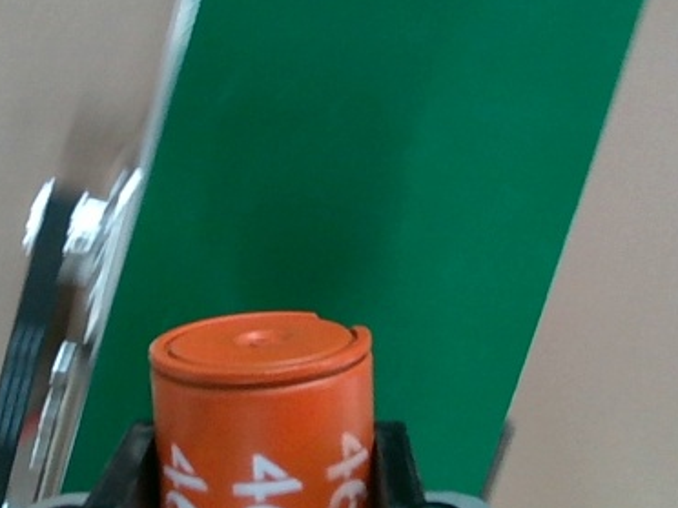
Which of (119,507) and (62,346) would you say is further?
(62,346)

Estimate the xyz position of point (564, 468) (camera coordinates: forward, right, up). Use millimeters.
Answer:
(379, 116, -110)

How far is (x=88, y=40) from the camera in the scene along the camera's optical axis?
24.9 centimetres

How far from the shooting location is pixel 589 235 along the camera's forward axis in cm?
34.6

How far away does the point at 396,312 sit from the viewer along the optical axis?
0.240 m

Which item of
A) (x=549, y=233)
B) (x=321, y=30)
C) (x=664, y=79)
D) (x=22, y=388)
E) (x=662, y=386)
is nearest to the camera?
(x=321, y=30)

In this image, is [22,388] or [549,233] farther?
[549,233]

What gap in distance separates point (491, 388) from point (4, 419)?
165mm

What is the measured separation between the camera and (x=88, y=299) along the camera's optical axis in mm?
225

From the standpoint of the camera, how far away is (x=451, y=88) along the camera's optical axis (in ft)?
0.739

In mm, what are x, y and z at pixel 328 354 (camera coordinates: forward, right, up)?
(142, -2, -20)

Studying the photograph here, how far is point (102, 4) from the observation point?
0.812 ft

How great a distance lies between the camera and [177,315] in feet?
0.714

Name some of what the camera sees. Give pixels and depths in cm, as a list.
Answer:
- orange cylinder (265, 459): 13.2 cm

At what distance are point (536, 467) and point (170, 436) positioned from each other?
0.279 metres

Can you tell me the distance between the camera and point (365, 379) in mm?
146

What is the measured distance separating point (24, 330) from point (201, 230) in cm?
7.2

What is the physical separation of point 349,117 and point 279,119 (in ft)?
0.073
